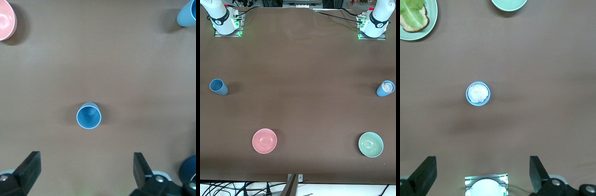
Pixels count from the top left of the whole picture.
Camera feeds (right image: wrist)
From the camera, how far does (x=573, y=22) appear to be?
0.59m

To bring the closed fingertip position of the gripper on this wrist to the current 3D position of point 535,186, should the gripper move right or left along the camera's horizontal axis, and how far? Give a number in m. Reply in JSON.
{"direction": "right", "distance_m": 0.046}

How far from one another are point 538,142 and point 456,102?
39.7 centimetres

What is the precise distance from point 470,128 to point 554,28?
503 millimetres

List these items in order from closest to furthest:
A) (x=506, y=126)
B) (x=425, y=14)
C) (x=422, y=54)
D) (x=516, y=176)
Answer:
(x=425, y=14)
(x=422, y=54)
(x=506, y=126)
(x=516, y=176)

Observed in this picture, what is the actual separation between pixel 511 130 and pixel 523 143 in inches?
3.31

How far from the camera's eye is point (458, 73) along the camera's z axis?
589 mm

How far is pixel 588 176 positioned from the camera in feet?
2.55

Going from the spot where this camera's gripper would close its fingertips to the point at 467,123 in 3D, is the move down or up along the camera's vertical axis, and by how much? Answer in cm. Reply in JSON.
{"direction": "down", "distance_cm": 4.2}

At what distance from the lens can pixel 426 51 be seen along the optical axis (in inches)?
21.96

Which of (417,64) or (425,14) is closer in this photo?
(425,14)

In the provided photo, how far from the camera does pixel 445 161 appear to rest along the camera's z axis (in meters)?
0.67

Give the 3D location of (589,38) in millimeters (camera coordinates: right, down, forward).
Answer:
(347, -228, 610)

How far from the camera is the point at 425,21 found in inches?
20.45

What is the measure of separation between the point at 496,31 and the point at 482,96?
24.2 cm

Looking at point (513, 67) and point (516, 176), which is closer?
point (513, 67)

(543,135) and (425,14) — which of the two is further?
(543,135)

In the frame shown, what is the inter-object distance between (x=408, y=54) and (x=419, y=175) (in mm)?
553

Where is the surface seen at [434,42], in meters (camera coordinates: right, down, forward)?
(-0.227, -0.196, 0.554)

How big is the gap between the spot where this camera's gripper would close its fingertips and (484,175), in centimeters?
62.1

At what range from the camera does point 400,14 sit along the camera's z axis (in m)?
0.50

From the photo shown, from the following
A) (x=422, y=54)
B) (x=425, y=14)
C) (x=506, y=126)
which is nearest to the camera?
(x=425, y=14)

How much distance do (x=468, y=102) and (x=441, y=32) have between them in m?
0.27

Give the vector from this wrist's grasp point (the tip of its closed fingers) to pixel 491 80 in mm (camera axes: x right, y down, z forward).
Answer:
(-10, -132, 446)

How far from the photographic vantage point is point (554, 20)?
0.58m

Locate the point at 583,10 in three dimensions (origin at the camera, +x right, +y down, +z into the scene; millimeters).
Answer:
(309, -318, 584)

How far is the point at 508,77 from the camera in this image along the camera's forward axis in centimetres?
61.4
